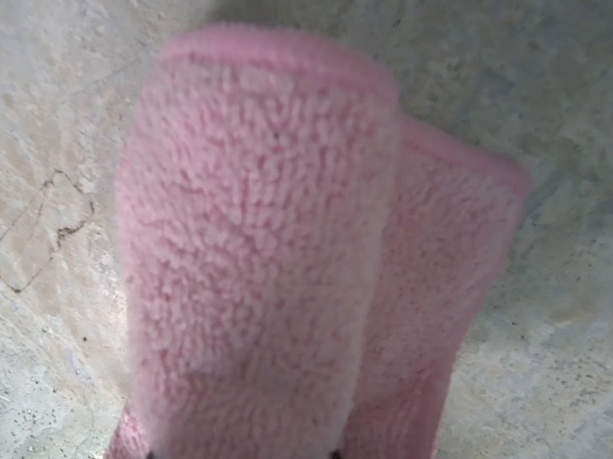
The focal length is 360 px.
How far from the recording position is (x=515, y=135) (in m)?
0.105

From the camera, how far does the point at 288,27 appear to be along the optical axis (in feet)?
0.322

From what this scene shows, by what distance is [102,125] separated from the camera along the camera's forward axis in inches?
4.19

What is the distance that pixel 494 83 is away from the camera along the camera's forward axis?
101 millimetres

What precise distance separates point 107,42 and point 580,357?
0.534 ft

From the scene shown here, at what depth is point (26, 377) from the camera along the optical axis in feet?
0.449

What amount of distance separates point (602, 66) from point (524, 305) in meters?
0.059

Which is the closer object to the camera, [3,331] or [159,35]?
[159,35]

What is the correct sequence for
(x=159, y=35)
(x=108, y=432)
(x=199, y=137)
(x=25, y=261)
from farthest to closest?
1. (x=108, y=432)
2. (x=25, y=261)
3. (x=159, y=35)
4. (x=199, y=137)

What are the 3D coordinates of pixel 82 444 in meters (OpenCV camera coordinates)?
(-0.100, 0.090, 0.145)

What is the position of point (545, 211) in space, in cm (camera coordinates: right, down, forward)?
(6.1, -0.4, 11.0)

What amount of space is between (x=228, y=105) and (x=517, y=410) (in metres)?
0.126

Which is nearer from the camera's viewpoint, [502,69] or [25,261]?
[502,69]

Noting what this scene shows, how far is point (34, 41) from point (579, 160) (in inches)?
6.11

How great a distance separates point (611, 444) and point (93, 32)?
0.641ft

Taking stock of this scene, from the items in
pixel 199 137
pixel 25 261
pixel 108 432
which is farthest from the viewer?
pixel 108 432

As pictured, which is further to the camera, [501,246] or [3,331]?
[3,331]

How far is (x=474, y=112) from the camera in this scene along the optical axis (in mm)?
103

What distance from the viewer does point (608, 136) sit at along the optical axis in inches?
4.10

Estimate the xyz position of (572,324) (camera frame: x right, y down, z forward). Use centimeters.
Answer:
(7.3, 2.6, 11.9)

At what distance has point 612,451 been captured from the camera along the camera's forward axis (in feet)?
0.427

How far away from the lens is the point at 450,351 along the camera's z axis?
111 millimetres
